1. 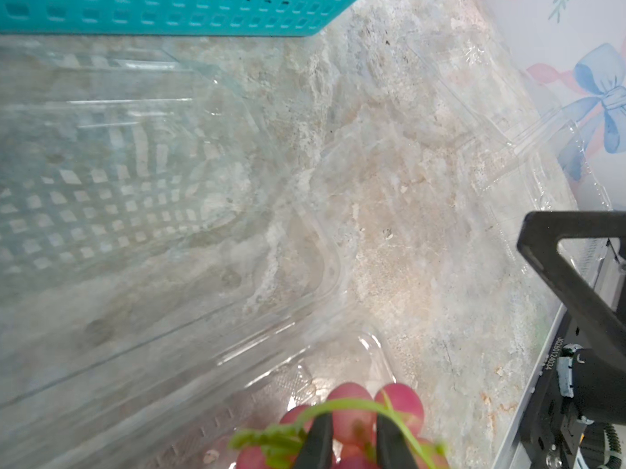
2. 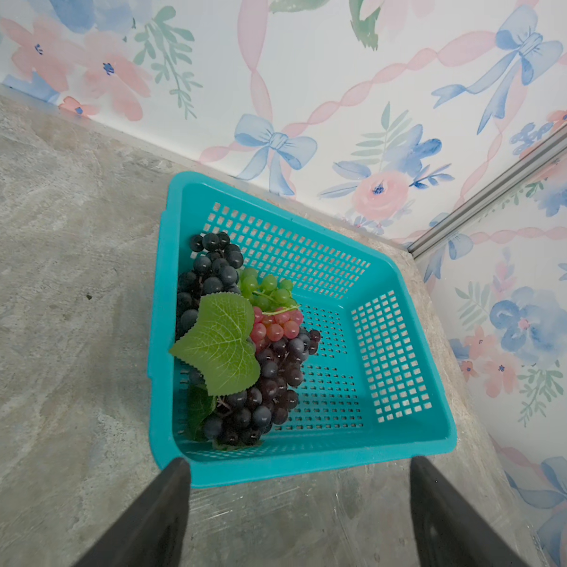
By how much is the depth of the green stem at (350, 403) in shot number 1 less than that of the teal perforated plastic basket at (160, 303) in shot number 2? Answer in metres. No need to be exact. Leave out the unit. 0.13
